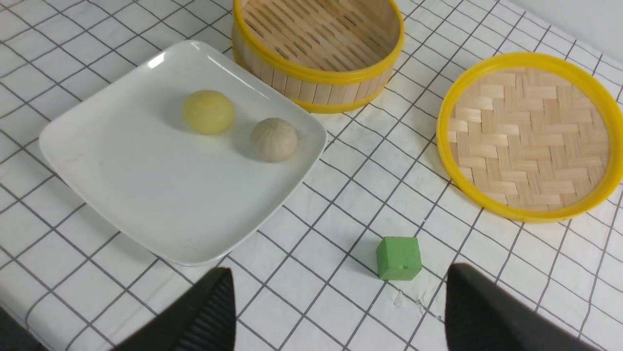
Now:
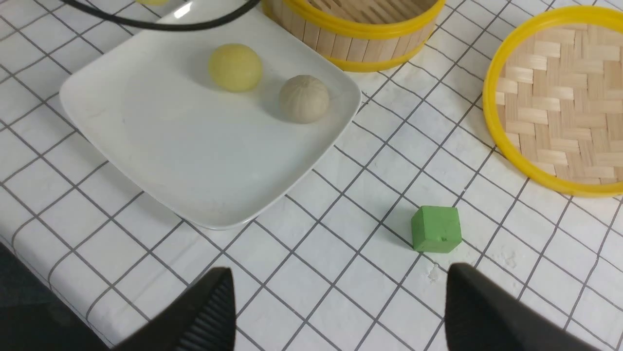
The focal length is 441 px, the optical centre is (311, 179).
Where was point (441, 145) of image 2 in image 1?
[402, 179]
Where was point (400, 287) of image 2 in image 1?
[367, 315]
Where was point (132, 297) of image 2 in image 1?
[109, 334]
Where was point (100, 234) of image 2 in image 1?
[78, 274]
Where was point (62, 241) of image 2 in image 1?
[40, 282]
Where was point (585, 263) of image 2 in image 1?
[538, 285]
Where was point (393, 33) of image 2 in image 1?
[355, 79]
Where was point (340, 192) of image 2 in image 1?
[310, 226]
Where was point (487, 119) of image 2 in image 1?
[441, 156]
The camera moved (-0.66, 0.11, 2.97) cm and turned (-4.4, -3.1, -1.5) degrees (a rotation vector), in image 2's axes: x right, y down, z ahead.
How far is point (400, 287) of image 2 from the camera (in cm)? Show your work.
Match in image 1: (367, 315)
Lens distortion: small
Without the rotation = (367, 315) rotated by (4.4, 3.1, 1.5) degrees = (387, 281)
Parallax in x = 387 - 400 = -13 px
Pixels from centre = 387 - 311 = 76 px
Depth = (focal length · move right - pixels from centre · move ahead) / parallax = (441 · (-0.66) - 76 · 2.97) / (-13) = (-291.06 - 225.72) / (-13) = -516.78 / (-13) = 39.8 cm
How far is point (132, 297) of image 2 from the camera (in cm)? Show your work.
Match in image 1: (109, 334)
Lens distortion: small
Without the rotation = (109, 334) rotated by (4.4, 3.1, 1.5) degrees = (138, 289)
Parallax in y = 289 - 297 = -8 px, too small to triangulate
Estimated depth ≈ 36.5 cm
